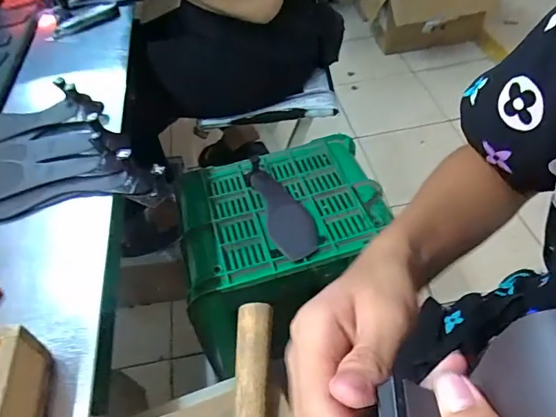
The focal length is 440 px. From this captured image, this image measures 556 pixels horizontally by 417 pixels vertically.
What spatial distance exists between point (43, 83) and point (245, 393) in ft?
2.444

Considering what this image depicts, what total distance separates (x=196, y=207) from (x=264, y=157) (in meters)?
0.170

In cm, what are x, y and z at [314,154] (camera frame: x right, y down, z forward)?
(7.4, -11.1, 89.9)

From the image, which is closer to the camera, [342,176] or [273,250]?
[273,250]

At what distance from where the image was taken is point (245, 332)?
0.365m

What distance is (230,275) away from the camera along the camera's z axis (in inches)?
28.06

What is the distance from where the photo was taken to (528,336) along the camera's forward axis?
16.0cm

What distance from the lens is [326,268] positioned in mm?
722

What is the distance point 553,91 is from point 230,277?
53.0 cm

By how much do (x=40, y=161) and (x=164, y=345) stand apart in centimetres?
79.2

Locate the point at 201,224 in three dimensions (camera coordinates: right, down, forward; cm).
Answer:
(-14.2, 2.9, 80.3)

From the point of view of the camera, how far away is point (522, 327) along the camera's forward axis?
16.2cm

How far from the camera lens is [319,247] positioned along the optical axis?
727mm

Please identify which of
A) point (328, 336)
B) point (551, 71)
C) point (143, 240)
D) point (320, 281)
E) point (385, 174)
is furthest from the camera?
point (385, 174)

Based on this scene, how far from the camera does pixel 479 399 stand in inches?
6.58

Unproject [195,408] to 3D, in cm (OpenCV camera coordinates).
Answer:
(-6.5, 15.8, 34.6)

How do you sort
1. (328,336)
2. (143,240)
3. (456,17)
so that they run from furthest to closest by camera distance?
(456,17), (143,240), (328,336)

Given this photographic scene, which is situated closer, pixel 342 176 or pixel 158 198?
pixel 158 198

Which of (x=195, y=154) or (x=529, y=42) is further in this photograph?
(x=195, y=154)

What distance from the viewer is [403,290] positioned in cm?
23.0

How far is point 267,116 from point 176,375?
758 mm

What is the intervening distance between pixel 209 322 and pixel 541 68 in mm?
619

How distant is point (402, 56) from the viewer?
211.3 cm
